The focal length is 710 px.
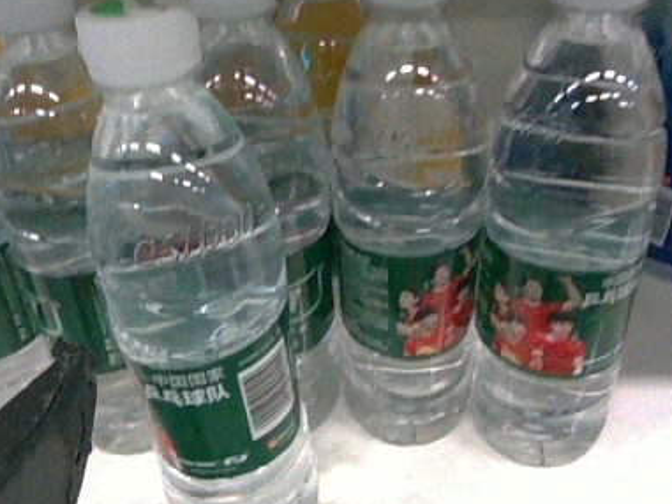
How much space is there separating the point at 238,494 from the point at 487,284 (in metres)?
0.124

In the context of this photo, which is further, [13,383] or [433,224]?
[13,383]

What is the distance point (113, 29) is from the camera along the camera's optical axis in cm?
17.0

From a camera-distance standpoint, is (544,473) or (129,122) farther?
(544,473)

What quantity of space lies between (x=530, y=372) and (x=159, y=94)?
188 mm

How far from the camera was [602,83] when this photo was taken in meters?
0.230

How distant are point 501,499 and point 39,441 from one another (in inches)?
10.64

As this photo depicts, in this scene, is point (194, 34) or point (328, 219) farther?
point (328, 219)

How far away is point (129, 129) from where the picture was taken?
185 mm

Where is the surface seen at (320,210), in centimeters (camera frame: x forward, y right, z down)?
(27.7, -0.7, -1.6)

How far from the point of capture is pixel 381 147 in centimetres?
25.0

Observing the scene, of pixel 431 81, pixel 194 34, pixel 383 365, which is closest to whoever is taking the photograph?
pixel 194 34

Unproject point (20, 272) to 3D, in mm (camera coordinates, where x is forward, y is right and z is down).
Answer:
(285, -130, 9)

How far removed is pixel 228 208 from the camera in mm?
198

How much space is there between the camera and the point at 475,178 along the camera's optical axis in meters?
0.261

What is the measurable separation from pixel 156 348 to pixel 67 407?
0.122 metres

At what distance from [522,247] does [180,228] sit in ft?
0.426

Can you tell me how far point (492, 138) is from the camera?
0.258 m

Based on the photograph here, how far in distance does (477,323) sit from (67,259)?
17.0 centimetres

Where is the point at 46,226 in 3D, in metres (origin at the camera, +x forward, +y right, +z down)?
(0.258, -0.108, -0.009)

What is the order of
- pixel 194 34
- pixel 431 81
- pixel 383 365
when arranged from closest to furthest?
pixel 194 34 → pixel 431 81 → pixel 383 365

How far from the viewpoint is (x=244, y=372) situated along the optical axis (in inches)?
8.72

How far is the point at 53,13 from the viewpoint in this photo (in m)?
0.233
